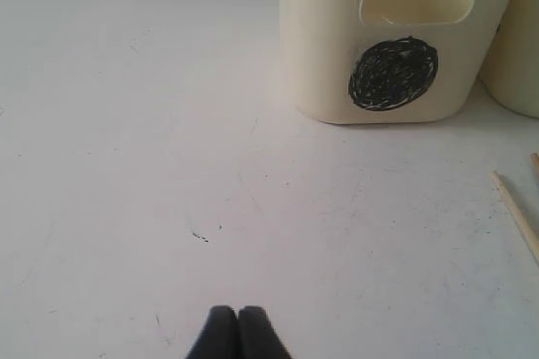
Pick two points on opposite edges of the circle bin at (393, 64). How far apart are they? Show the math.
Physical size ≈ 15.7 cm
Opposite edges: (285, 62), (481, 62)
Size in pixels = 481 - 285 = 196 px
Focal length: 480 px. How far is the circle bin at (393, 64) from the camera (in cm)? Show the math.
Distance = focal length × physical size / size in pixels = 480 × 15.7 / 196 = 38.4 cm
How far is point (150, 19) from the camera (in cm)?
60.7
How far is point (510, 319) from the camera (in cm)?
27.0
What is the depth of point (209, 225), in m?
0.327
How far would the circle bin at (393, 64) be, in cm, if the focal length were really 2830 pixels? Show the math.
Distance = focal length × physical size / size in pixels = 2830 × 15.7 / 196 = 226.7 cm
